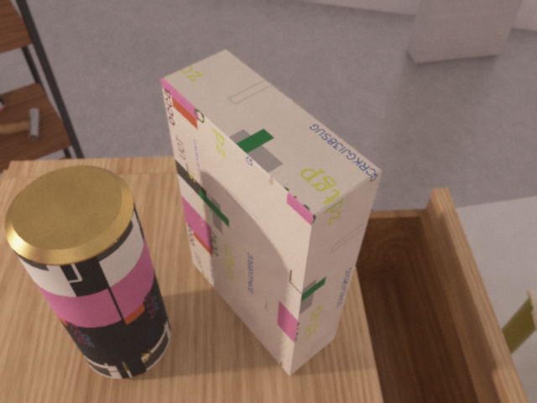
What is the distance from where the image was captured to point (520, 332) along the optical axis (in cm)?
56.4

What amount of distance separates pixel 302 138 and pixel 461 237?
23.9cm

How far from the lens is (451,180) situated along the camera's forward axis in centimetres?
176.2

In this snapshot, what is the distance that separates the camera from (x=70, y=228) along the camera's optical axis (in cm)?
20.7

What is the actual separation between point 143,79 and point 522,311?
182.0 centimetres

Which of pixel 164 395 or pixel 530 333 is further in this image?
pixel 530 333

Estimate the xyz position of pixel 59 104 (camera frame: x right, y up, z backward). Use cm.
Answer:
(-51.8, 24.1, -126.9)

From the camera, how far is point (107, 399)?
0.969ft

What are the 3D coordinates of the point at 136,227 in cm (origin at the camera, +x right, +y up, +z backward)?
(-5.8, -1.1, -22.4)

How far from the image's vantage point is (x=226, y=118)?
215 mm

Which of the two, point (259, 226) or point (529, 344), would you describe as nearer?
point (259, 226)

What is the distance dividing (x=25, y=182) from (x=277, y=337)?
0.790 ft

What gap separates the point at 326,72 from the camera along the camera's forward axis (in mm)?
2129

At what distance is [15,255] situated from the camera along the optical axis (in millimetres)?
355

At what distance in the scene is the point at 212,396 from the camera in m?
0.297

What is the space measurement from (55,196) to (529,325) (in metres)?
0.515

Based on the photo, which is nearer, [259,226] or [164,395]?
[259,226]

